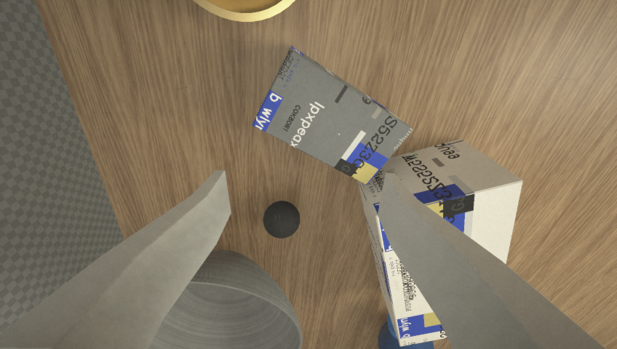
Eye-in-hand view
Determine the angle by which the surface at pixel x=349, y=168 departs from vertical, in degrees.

90

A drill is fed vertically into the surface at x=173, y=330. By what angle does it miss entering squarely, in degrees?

56

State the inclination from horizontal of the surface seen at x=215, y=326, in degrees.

52

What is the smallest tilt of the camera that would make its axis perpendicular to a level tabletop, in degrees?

31

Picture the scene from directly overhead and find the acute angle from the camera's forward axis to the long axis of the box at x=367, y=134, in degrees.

55

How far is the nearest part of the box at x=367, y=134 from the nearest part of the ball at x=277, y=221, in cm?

6

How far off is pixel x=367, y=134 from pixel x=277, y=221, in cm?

10

